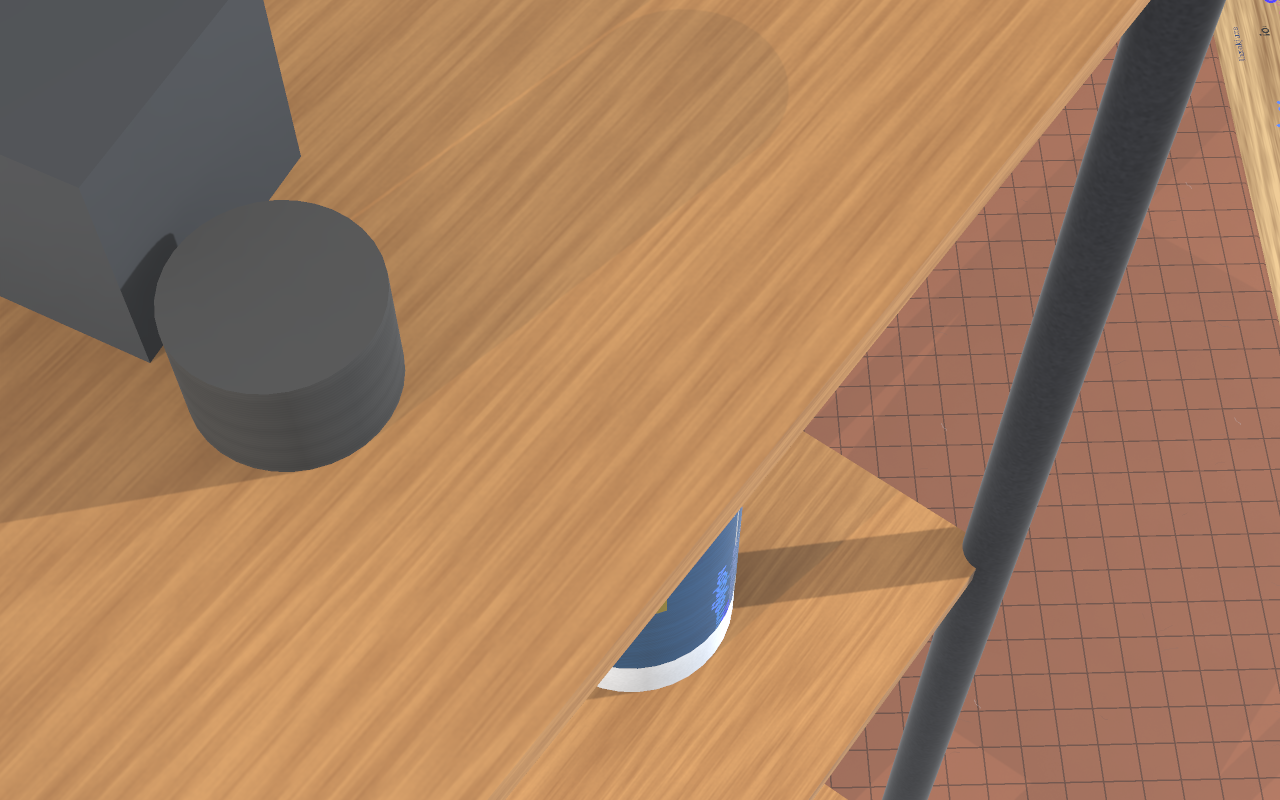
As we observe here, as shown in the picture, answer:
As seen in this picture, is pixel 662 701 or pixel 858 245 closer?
pixel 858 245

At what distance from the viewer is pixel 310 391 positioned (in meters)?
0.246

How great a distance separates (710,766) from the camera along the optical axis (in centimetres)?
48.0

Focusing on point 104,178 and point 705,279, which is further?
point 705,279

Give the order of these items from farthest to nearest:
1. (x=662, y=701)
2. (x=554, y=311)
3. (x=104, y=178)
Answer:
(x=662, y=701), (x=554, y=311), (x=104, y=178)

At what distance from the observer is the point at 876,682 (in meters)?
0.491

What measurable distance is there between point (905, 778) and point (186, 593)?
0.428 metres

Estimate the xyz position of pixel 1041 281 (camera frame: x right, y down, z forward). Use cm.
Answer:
(22.8, -6.7, 111.3)

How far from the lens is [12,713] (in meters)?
0.244

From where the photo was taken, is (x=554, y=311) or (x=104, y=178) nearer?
(x=104, y=178)

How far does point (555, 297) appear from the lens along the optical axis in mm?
276

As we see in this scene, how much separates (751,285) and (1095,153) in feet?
0.375

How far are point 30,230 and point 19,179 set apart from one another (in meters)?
0.012

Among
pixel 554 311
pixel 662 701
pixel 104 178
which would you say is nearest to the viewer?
pixel 104 178

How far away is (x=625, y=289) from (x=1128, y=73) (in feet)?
0.382

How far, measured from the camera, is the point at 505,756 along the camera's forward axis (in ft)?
0.791

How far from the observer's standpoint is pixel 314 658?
24.8cm

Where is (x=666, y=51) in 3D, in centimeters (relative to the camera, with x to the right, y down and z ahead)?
(0.4, -5.3, 29.9)

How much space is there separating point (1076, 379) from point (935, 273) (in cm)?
69.8

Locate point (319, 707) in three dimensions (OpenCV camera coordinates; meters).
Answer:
(-0.040, 0.038, 0.244)

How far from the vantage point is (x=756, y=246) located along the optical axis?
0.919 ft

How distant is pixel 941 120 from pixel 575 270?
0.198ft

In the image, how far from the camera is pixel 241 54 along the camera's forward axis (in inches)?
10.24
